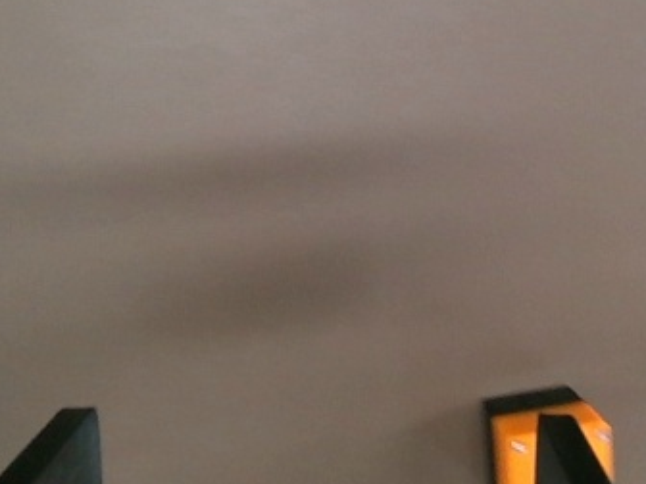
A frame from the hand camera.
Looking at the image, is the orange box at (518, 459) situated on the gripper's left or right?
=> Right.
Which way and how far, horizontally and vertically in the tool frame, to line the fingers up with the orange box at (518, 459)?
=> Right: 112 mm, down: 181 mm.
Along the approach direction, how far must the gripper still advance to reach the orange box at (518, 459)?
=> About 320 mm.
